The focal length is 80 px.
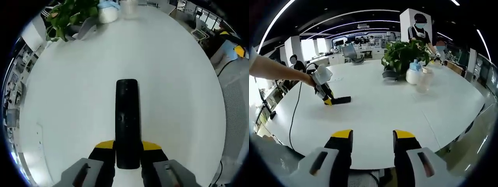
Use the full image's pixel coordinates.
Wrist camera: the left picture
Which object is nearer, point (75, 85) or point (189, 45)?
point (75, 85)

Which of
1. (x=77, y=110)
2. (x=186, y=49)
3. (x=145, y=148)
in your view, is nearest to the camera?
(x=145, y=148)

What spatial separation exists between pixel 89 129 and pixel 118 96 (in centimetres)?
8.5

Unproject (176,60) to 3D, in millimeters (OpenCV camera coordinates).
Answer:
(128, -107, 175)

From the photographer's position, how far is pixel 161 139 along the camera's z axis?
125 mm

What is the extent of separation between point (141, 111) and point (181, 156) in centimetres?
12.8

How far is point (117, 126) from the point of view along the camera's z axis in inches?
4.41

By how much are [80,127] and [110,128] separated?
0.211 ft

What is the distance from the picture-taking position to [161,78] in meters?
0.159

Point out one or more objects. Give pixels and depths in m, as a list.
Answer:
- remote (126, 121): 0.111 m

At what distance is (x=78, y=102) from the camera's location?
15.3 centimetres

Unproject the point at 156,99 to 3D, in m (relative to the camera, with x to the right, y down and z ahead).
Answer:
(0.050, -0.001, 0.147)

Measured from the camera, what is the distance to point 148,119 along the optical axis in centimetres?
13.8

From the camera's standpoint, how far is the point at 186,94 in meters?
0.147

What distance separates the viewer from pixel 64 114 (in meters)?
0.146

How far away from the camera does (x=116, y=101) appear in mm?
122

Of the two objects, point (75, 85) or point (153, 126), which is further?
point (75, 85)

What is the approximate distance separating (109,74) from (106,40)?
0.495ft
